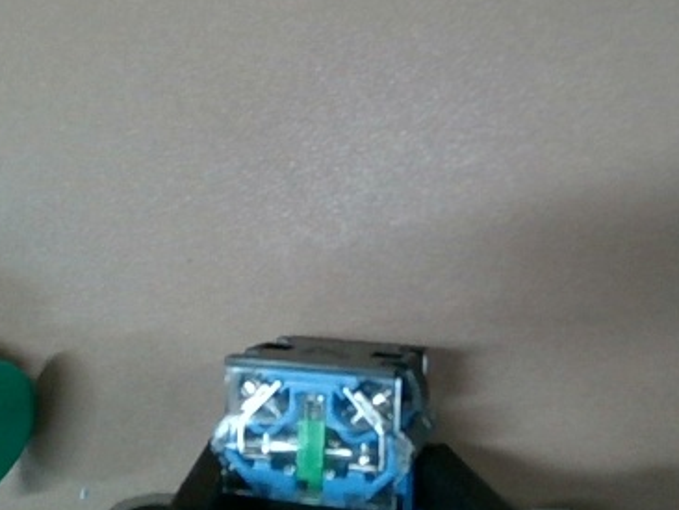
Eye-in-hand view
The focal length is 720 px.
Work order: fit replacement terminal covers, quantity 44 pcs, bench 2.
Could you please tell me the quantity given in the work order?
The work order gives a quantity of 44 pcs.

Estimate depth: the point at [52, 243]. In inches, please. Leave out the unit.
7.2

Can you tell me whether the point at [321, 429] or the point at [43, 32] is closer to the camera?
point at [321, 429]

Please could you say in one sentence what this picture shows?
It shows a small blue, black and clear component with a green strip, near black gripper jaws against a plain greyish-beige surface.

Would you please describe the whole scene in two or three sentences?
A block-shaped part with a clear cover, blue and metal pieces inside and a green strip in the middle sits between black gripper jaws at the bottom of the view. Behind it is a plain greyish-beige surface with soft shadows. Part of a rounded green object shows at the left edge.

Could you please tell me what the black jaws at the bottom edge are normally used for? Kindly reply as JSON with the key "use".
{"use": "gripping and holding objects"}

